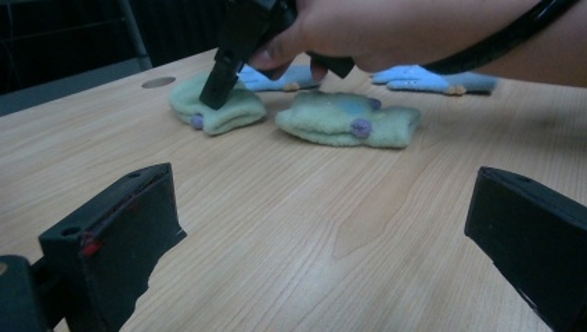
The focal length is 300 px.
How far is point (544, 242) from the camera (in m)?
0.067
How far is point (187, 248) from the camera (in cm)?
17.4
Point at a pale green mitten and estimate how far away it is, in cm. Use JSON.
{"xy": [332, 119], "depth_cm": 24.5}
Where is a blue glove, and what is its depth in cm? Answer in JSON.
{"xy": [402, 78], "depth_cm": 34.5}
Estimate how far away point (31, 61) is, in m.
1.364
